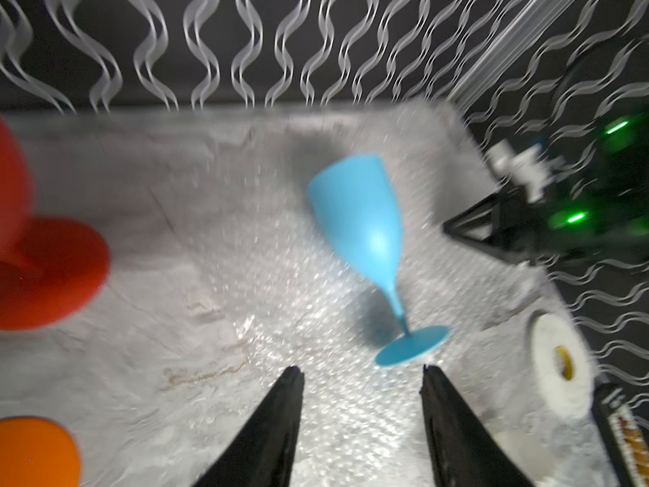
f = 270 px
1. Which side edge of the image is the tape roll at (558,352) close to, right or left?
Right
2. On a slide of this picture viewed from its reverse side, which way from the light blue goblet is the tape roll, right or left?
Left
3. If a function returns true when its first argument is nearer the camera, does `check(the light blue goblet, the tape roll)` return true?
Yes
4. Would it be accurate to say the light blue goblet is farther from the camera than the tape roll?
No
